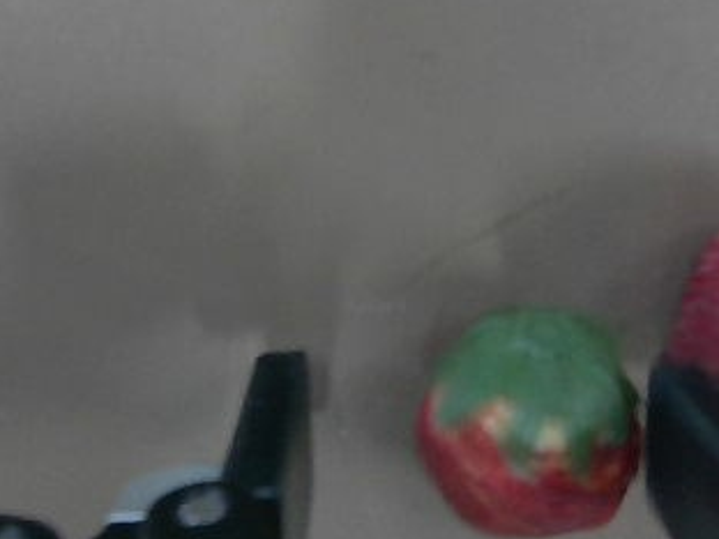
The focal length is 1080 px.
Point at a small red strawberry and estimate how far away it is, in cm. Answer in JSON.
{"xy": [528, 418], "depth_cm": 13.9}
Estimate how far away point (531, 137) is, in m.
0.152
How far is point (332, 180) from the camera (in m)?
0.148
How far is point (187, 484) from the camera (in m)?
0.116
